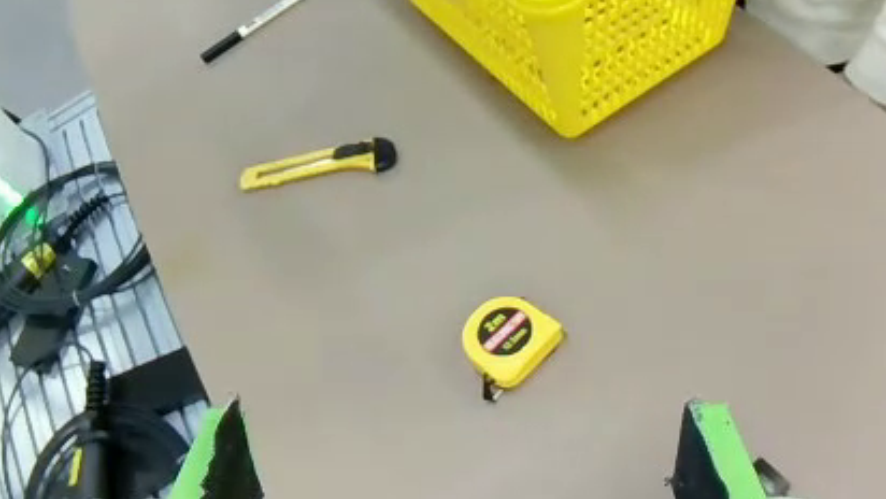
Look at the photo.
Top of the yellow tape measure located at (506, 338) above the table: 2.4 centimeters
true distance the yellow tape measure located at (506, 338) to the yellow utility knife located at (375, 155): 22.0 centimeters
